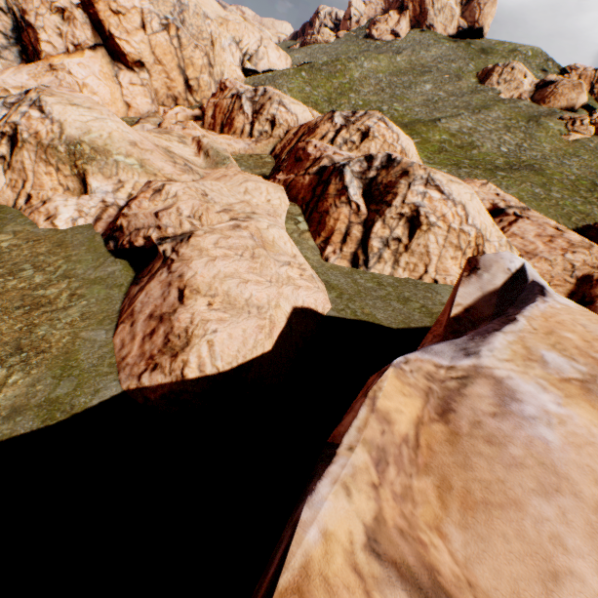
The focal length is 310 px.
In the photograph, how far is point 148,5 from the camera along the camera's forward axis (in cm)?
4687

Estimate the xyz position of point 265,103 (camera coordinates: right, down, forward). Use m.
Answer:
(-4.43, -26.13, 41.64)

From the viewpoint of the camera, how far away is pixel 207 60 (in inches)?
2142

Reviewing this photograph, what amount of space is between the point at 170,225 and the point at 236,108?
35343mm

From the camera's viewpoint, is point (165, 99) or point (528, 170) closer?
point (528, 170)

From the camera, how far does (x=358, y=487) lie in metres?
2.76

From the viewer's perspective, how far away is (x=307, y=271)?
16.3 m

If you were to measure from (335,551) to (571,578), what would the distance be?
108 inches

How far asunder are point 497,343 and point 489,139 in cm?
5972

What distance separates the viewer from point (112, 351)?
12116 mm

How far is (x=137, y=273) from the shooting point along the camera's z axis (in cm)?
1606

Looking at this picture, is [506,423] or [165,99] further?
[165,99]

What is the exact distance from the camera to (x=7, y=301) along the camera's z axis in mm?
13610

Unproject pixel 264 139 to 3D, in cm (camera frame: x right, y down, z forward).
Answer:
(-418, -1955, 3824)

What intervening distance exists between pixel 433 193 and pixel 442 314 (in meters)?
13.2

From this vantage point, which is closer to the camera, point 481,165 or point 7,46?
point 481,165

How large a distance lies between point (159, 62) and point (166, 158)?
123 feet

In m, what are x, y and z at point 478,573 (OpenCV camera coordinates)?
(1.72, 2.63, 3.00)

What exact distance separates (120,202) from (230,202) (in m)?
7.05

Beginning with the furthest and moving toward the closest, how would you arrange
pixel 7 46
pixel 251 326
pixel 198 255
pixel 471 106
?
pixel 471 106 > pixel 7 46 > pixel 198 255 > pixel 251 326

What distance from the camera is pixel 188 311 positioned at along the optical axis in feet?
37.7

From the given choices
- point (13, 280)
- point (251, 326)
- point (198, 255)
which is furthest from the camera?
point (13, 280)

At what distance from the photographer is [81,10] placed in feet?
145
